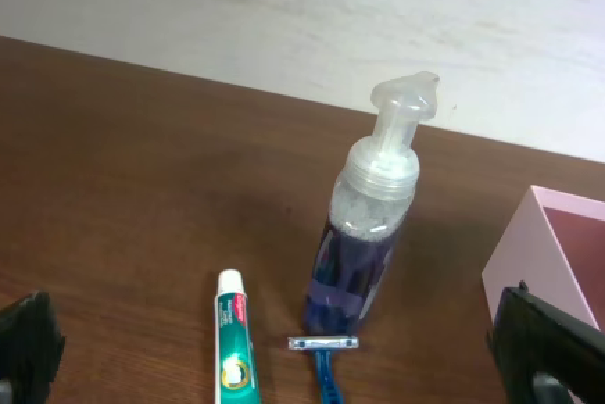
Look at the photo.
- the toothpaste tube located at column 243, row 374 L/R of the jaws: Left
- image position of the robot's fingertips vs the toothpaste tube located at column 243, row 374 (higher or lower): Higher
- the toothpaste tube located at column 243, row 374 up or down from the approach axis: Down
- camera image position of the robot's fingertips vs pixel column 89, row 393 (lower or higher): Higher
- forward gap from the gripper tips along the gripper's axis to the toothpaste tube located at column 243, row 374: 99 mm
